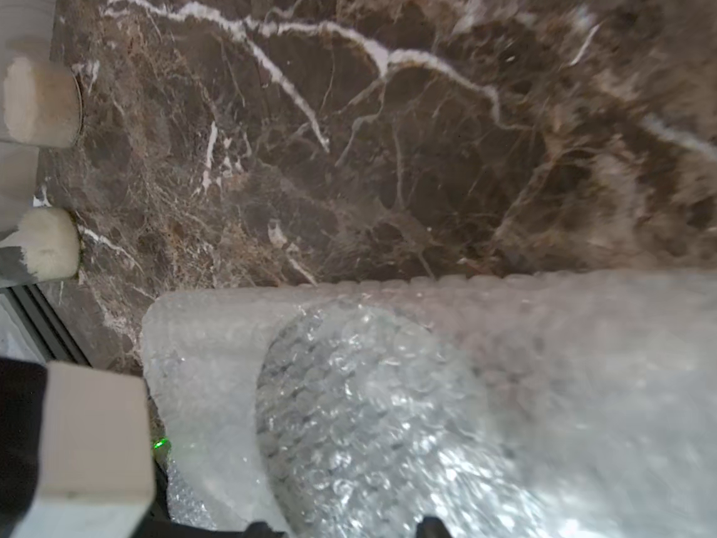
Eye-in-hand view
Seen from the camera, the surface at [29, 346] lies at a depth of 45.4 centimetres.
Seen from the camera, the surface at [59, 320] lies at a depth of 41.8 centimetres.
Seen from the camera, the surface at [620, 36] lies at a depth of 15.4 centimetres.
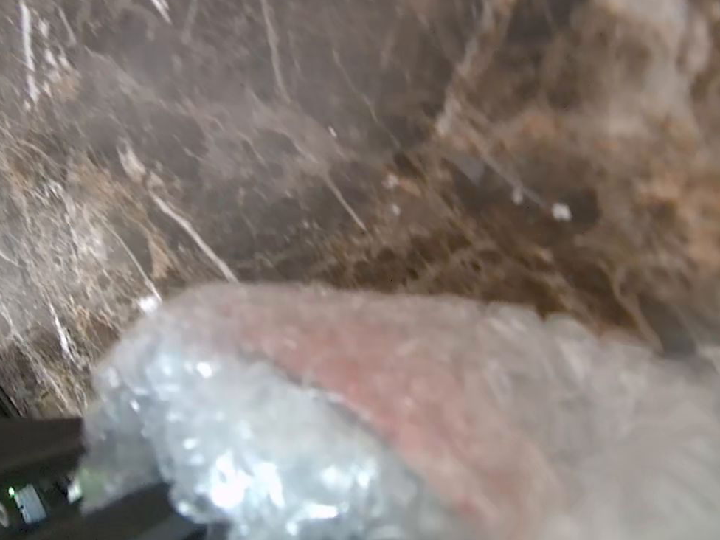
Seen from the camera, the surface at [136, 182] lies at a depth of 18.1 centimetres.
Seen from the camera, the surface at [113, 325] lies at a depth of 22.6 centimetres.
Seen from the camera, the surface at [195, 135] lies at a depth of 15.5 centimetres.
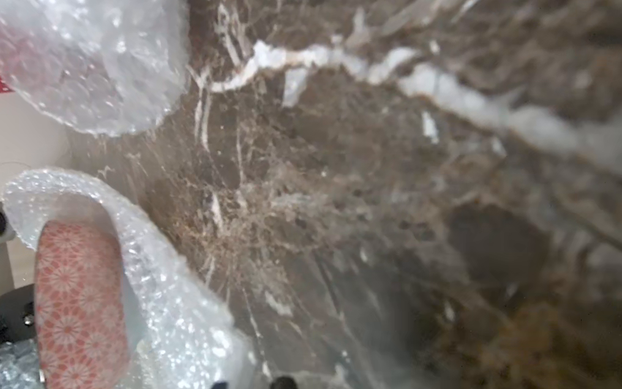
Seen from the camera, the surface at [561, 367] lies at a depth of 6.9 centimetres.
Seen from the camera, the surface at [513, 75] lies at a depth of 6.5 centimetres.
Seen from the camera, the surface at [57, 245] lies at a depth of 22.9 centimetres.
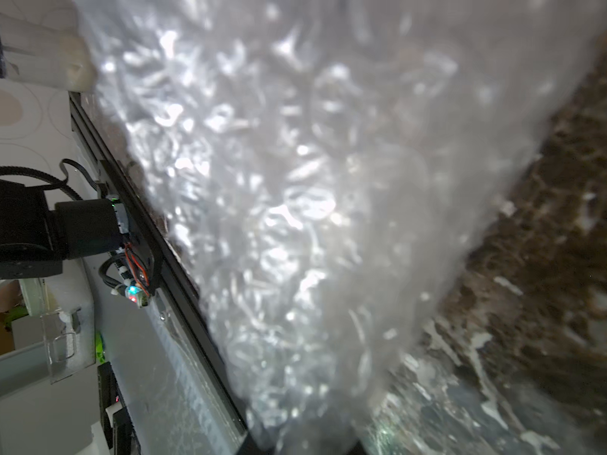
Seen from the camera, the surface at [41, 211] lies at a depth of 26.5 centimetres.
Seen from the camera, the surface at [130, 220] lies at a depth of 29.9 centimetres.
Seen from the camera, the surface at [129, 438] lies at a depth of 59.8 centimetres.
